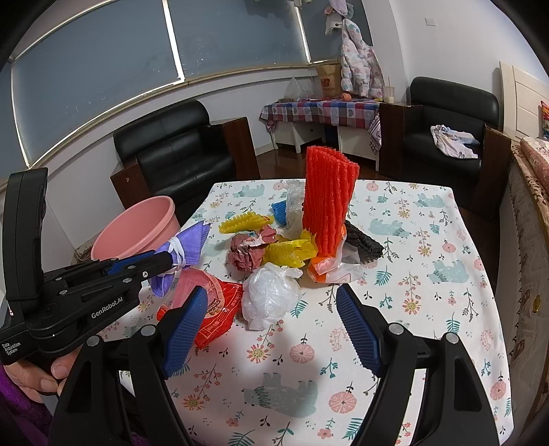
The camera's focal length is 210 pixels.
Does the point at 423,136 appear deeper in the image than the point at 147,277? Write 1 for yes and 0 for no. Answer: 1
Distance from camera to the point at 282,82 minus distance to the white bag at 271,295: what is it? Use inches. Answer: approximately 69.5 inches
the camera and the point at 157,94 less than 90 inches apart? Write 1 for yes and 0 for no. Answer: 1
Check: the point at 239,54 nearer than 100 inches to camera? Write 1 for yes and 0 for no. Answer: 1
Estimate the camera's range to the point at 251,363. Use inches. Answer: approximately 6.8 inches
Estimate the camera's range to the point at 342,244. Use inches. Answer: approximately 7.4 inches
